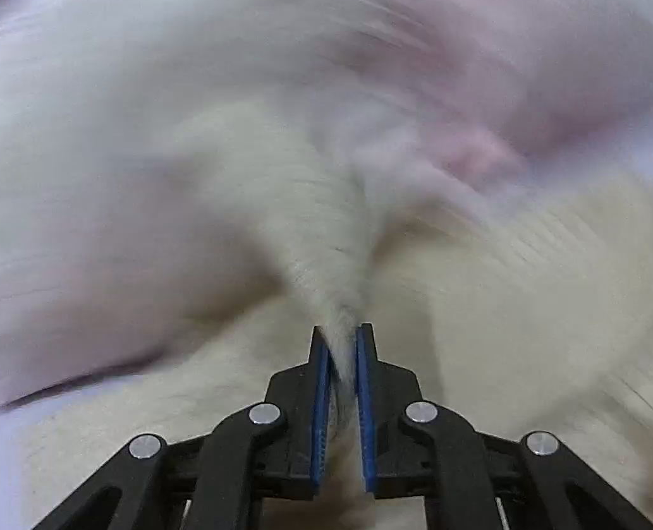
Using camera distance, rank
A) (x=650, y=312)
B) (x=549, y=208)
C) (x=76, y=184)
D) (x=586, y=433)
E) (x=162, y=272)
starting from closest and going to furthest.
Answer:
1. (x=586, y=433)
2. (x=650, y=312)
3. (x=76, y=184)
4. (x=162, y=272)
5. (x=549, y=208)

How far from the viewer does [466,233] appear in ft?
0.895

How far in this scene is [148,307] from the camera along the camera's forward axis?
0.251 meters

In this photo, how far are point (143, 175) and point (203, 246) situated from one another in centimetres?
6.0

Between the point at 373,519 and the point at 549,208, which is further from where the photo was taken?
the point at 549,208

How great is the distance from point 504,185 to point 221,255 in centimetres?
23.6

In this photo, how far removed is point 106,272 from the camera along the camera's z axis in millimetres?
230

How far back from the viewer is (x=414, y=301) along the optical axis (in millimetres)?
239

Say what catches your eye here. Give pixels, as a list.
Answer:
- sweater [332,246]

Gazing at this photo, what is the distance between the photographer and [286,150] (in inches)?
9.37

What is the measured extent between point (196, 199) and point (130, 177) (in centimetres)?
4.5

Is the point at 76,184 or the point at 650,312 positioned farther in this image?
the point at 76,184

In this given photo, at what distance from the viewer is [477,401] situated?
176 mm

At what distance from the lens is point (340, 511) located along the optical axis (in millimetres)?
153

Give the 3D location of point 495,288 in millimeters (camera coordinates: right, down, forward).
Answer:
(106, 16, 228)

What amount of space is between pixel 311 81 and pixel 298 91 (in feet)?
0.041

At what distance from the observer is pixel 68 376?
0.841 feet

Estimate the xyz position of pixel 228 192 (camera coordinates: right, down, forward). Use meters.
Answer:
(-0.061, -0.044, 0.235)
